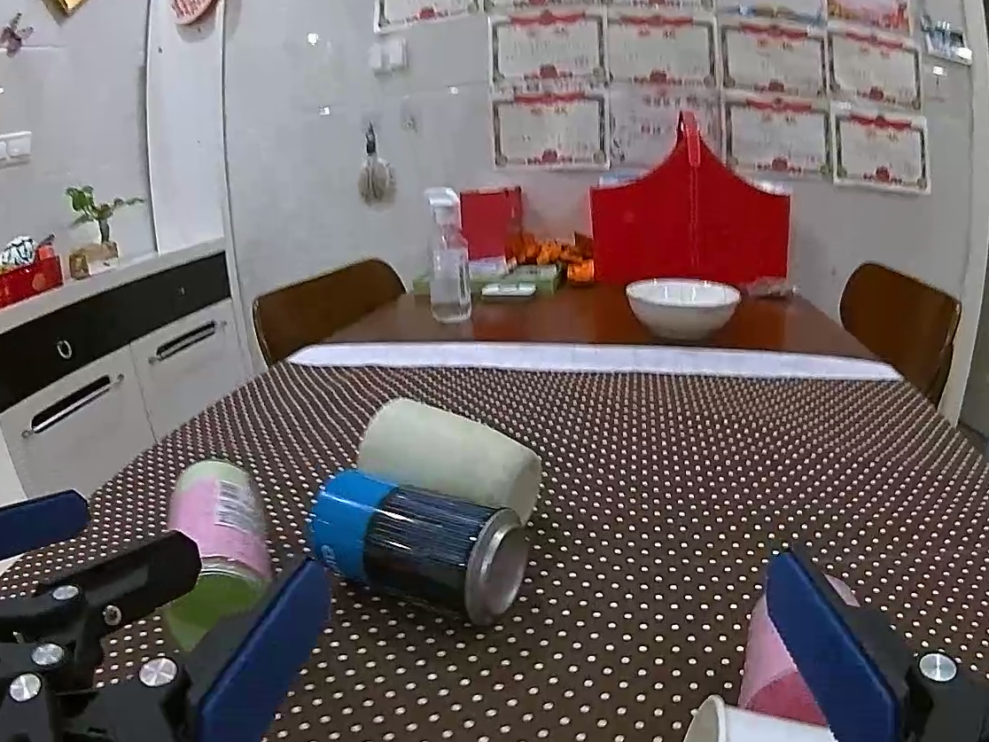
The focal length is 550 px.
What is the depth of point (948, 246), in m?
1.083
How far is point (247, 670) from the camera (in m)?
0.073
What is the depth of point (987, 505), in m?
0.328
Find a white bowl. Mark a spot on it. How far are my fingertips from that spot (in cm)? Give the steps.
Where the fingertips would meet: pixel (551, 554), depth ≈ 12.9 cm
White bowl: pixel (675, 308), depth ≈ 70.4 cm
Ahead = object depth - fingertip depth = 70.4 - 12.9 = 57.5 cm
Right of the fingertips ≈ 17.0 cm
Down from the fingertips ≈ -16.2 cm
Straight-line distance = √(ahead² + right² + down²) = √(57.5² + 17.0² + (-16.2)²) = 62.1 cm
